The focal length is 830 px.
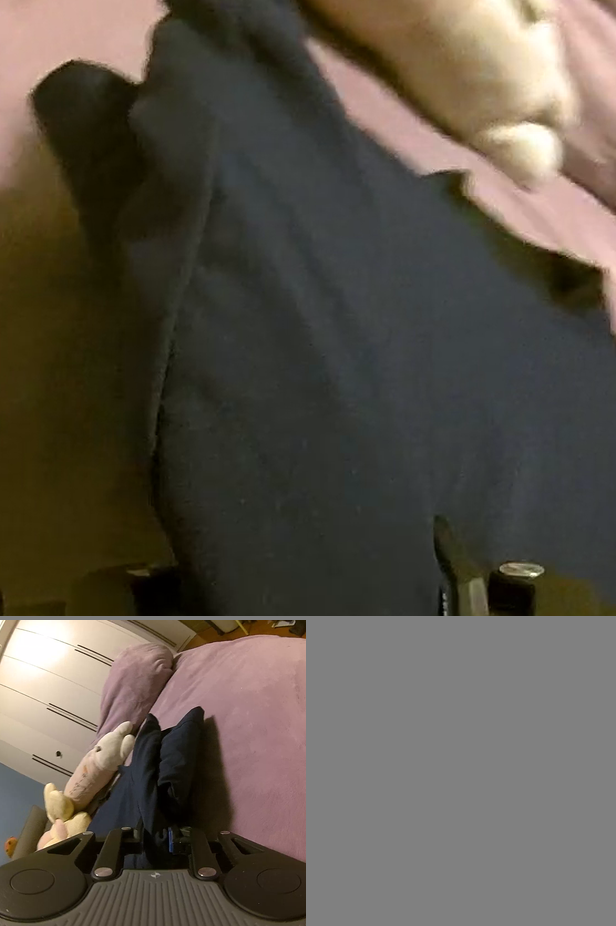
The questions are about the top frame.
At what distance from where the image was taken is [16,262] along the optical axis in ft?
0.98

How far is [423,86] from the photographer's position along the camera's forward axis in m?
0.62

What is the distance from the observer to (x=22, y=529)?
0.23 meters

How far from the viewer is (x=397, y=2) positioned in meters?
0.58

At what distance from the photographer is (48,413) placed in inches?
10.54

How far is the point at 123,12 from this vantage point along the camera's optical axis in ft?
1.50

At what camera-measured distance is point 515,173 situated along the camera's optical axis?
2.162ft

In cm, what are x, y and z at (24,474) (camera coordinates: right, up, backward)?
(-8.9, -5.2, -24.7)

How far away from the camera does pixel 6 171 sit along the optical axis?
322 millimetres

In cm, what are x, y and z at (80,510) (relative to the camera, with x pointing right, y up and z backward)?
(-7.3, -6.4, -25.2)

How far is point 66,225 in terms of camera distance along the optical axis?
32.8 cm
